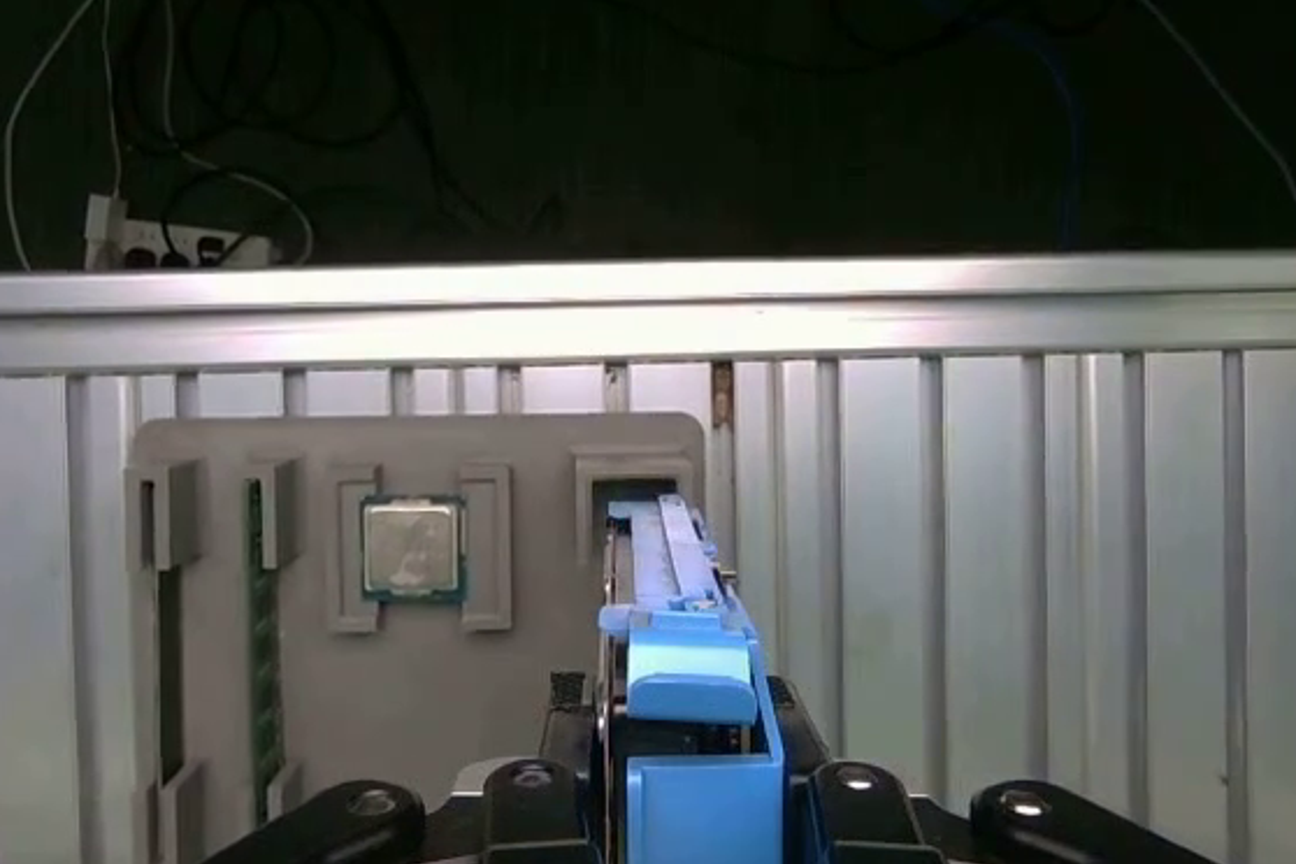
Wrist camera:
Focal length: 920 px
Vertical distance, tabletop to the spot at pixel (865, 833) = 24.9 cm
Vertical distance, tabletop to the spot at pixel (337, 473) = 1.8 cm
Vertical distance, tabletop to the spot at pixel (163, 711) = 1.9 cm
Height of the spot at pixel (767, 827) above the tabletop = 23.2 cm
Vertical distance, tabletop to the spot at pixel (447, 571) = 2.1 cm
